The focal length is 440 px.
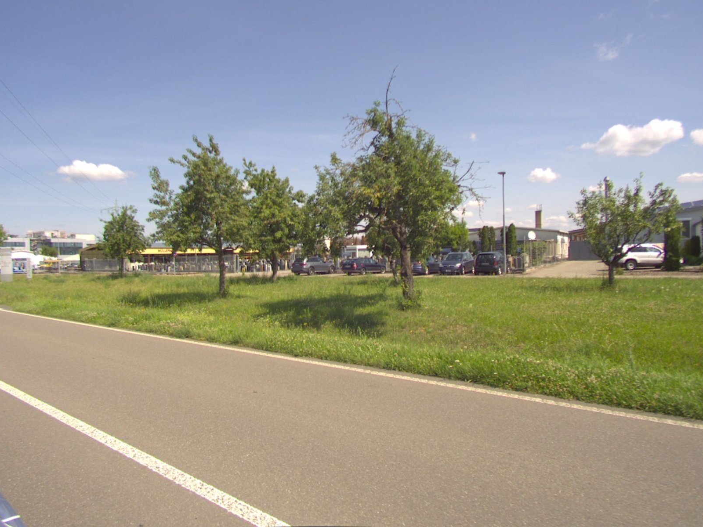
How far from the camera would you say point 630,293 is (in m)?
13.3

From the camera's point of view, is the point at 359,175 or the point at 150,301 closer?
the point at 359,175

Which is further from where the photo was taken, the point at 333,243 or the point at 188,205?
the point at 188,205

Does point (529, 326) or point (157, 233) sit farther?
point (157, 233)

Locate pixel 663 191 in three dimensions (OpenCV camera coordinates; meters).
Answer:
(9.25, -2.09, 13.68)

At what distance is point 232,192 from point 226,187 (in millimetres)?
987

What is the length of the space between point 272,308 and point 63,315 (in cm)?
672

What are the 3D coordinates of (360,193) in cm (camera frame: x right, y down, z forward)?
(23, -178, 1140)

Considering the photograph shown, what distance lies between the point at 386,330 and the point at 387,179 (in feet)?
11.9

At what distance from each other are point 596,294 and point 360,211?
737 centimetres

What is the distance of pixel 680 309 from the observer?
10280 millimetres

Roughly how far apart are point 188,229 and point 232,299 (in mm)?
2928

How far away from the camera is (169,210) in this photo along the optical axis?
14889 mm

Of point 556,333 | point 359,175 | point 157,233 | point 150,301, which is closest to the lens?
point 556,333

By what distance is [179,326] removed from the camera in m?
9.70

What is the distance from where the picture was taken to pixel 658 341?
773 centimetres

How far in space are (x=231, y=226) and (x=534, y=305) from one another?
9.28 metres

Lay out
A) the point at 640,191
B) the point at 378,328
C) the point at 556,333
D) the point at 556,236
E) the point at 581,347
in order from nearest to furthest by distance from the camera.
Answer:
the point at 581,347, the point at 556,333, the point at 378,328, the point at 640,191, the point at 556,236

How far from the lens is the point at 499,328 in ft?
30.8

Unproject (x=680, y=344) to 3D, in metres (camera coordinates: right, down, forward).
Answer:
(5.34, 1.27, 7.51)

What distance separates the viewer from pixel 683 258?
27.9 metres

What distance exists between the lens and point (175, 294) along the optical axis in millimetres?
18501

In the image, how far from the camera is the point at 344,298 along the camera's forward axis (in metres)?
14.7
